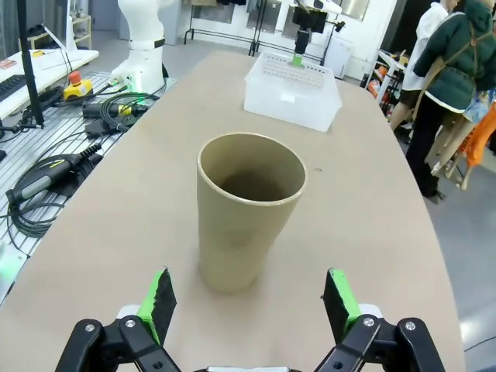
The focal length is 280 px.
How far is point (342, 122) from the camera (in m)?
0.659
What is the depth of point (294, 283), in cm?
32.4
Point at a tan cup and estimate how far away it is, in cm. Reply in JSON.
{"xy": [249, 210], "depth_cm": 18.8}
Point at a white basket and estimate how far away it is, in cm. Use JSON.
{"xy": [294, 93], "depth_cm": 55.0}
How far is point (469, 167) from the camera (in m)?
2.155
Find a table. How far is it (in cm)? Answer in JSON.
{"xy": [372, 233], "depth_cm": 40.4}
